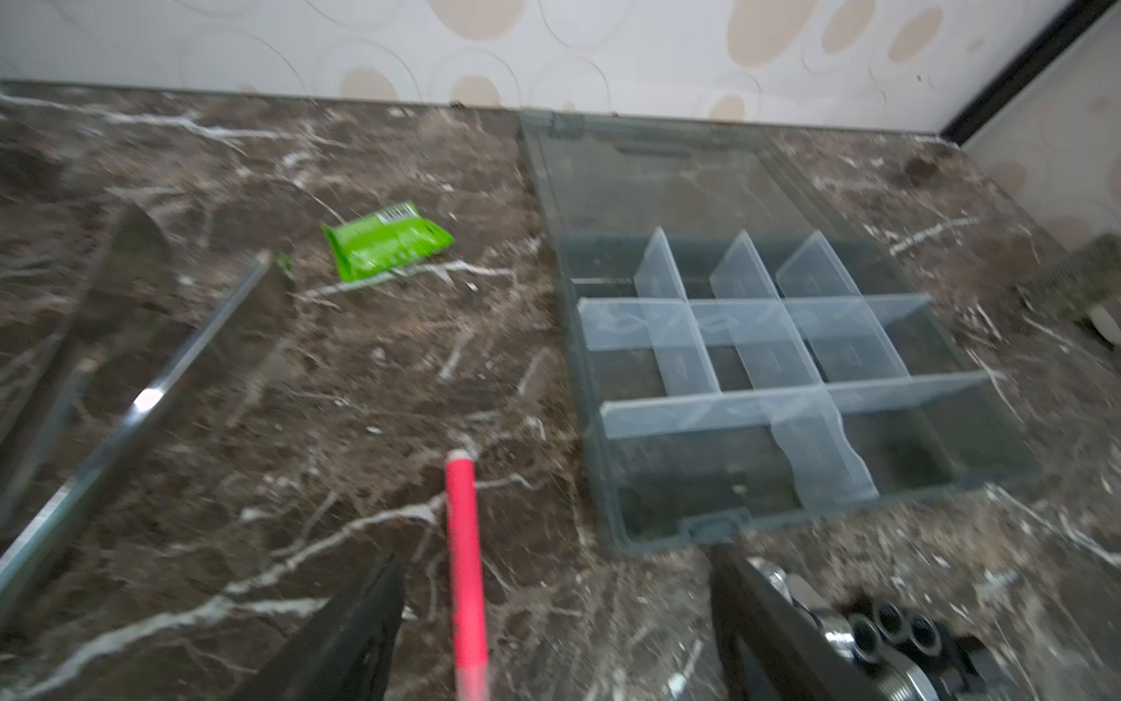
Estimate the distance that separates the red pen at x=465, y=547 and the grey organiser box at x=783, y=398.
[A] 20.3 centimeters
[B] 30.8 centimeters
=> [A] 20.3 centimeters
Quick check: width of the green packet?
[A] 4.3 centimeters
[B] 6.9 centimeters
=> [A] 4.3 centimeters
I'd like the real length of the green packet, please.
[A] 15.8 centimeters
[B] 7.4 centimeters
[C] 33.7 centimeters
=> [B] 7.4 centimeters
Which is nearest the camera out of the red pen and the grey organiser box?
[A] the grey organiser box
[B] the red pen
=> [B] the red pen
depth of the green packet
[A] 42.3 centimeters
[B] 62.1 centimeters
[C] 28.8 centimeters
[D] 91.3 centimeters
=> [C] 28.8 centimeters
